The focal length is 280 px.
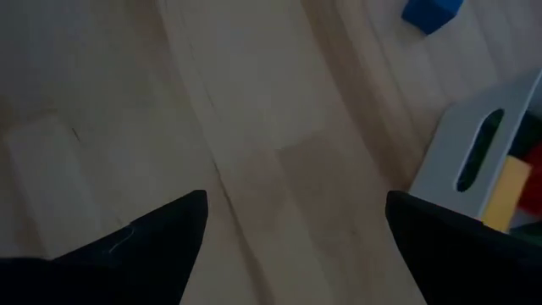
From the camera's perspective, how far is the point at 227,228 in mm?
208

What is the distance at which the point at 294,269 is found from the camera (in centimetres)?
21.1

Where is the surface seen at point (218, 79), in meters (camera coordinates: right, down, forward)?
(-0.043, -0.058, 0.213)

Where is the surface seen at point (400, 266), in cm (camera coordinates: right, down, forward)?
(10.1, 9.0, 22.0)

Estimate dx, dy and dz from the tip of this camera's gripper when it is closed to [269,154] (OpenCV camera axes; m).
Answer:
(-0.014, -0.018, 0.105)

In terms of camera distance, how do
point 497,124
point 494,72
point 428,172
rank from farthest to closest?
1. point 494,72
2. point 428,172
3. point 497,124

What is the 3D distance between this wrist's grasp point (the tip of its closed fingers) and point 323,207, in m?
0.11

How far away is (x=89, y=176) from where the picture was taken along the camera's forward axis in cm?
19.9

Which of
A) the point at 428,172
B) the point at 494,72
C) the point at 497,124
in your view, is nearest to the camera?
the point at 497,124

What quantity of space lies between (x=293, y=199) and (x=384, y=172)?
0.254ft

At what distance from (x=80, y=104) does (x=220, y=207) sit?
128mm

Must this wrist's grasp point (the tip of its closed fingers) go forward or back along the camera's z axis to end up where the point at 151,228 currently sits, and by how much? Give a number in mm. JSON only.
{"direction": "back", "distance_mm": 37}

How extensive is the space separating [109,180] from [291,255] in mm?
147

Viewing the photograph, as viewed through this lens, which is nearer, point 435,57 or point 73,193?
point 73,193

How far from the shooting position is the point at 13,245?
0.629 feet

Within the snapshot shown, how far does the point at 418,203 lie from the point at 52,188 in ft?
0.77

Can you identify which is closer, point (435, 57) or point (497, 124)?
point (497, 124)

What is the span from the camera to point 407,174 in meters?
0.23

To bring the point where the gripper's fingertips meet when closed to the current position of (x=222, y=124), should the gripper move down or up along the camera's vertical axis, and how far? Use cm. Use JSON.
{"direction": "up", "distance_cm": 4.1}

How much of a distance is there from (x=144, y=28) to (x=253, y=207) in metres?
0.16

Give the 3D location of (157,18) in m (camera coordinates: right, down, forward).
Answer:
(-0.089, -0.105, 0.210)

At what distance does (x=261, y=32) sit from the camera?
0.22m

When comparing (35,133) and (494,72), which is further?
(494,72)

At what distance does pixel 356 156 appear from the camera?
0.724ft

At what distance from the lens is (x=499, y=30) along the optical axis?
0.24m

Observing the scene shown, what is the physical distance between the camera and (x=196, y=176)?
20.7 centimetres

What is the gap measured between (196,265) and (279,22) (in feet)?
0.65
